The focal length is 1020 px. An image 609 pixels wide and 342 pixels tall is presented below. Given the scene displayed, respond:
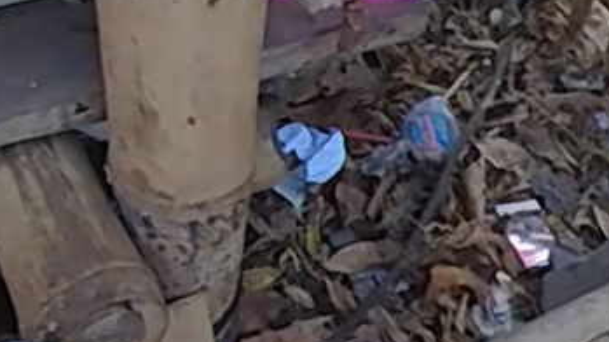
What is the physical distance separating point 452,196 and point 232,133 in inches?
30.56

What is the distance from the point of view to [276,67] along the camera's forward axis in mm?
656

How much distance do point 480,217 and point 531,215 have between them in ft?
0.23

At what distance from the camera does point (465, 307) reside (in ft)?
3.95

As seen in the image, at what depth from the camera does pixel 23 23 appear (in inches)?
24.61

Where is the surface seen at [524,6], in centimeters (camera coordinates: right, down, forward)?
(33.6, -25.2, 154.4)

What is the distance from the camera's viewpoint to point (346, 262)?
1235mm

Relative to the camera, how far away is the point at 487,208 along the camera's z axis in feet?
4.24

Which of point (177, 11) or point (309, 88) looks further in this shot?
point (309, 88)

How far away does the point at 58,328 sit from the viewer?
0.54 metres

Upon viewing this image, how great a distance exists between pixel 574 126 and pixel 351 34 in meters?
0.81

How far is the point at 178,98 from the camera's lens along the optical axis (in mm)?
515

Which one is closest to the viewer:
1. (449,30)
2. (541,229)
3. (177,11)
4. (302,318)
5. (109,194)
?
(177,11)

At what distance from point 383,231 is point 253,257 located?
0.17m

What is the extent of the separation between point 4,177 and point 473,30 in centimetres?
101.2

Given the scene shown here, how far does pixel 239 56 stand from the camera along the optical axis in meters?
0.51

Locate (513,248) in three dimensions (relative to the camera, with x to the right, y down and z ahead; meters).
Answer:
(0.259, 0.096, 1.260)

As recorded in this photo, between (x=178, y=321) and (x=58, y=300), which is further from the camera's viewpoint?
(x=178, y=321)

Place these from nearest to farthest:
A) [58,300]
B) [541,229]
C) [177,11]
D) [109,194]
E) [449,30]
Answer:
[177,11] < [58,300] < [109,194] < [541,229] < [449,30]

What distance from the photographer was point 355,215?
4.206 ft

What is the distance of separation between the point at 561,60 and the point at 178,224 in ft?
3.34

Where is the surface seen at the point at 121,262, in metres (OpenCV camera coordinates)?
(-0.102, 0.051, 0.569)

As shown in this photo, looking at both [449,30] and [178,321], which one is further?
[449,30]
